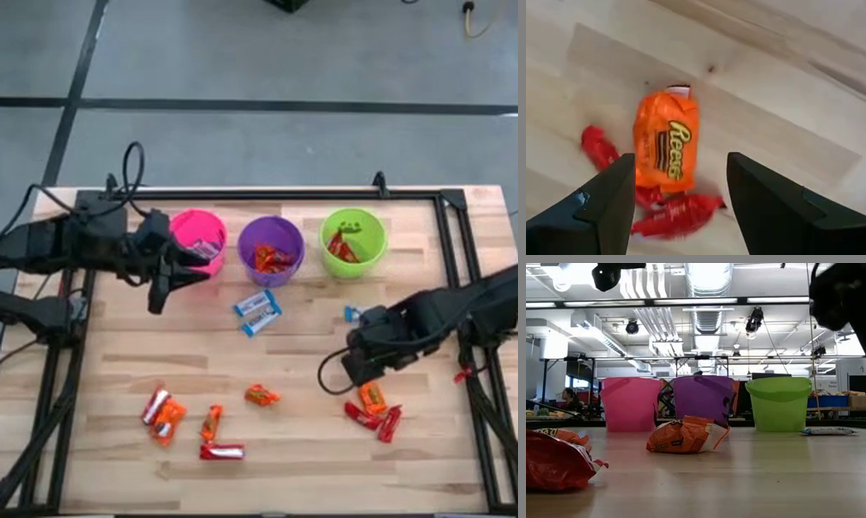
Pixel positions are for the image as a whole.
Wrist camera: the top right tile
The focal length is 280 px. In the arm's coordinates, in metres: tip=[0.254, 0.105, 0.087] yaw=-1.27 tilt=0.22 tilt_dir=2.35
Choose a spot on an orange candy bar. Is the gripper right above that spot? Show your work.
Orange candy bar: at (665, 150)
Where the gripper would land: (704, 89)
Error right in the image ≈ -0.022 m
Error up in the image ≈ -0.036 m
Image right, in the arm's axes = (cos(yaw), sin(yaw)) = (cos(-1.27), sin(-1.27)) = (0.296, -0.955)
Image up, in the arm's axes = (-sin(yaw), cos(yaw)) = (0.955, 0.296)
Move = error right · image right + error up · image up = -0.022 · (0.296, -0.955) + (-0.036) · (0.955, 0.296) = (-0.041, 0.010) m
New position = tip + move = (0.254, 0.105) + (-0.041, 0.010) = (0.213, 0.115) m
Length of the move = √((-0.041)² + 0.010²) = 0.042 m
Lined up (within 0.02 m)? 0.042 ≥ 0.02, so no
